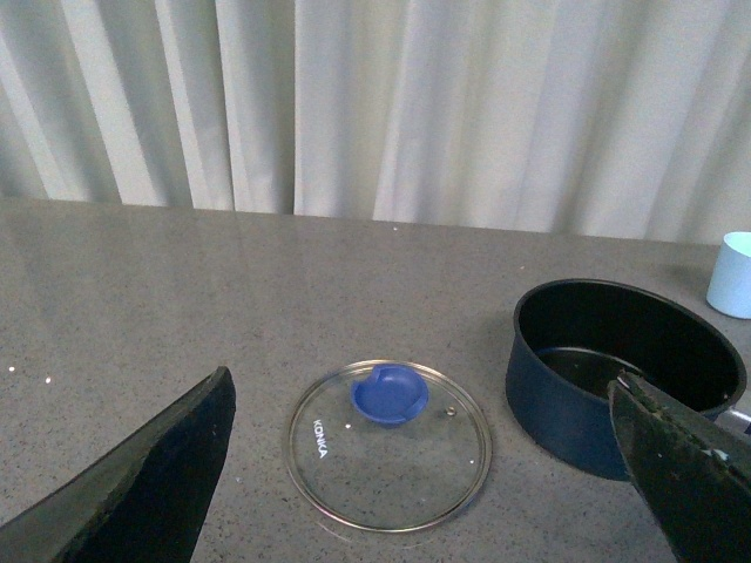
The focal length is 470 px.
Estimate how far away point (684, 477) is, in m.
0.08
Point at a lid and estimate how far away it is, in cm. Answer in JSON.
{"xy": [387, 450], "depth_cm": 37.5}
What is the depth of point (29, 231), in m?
0.71
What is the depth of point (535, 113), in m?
0.63
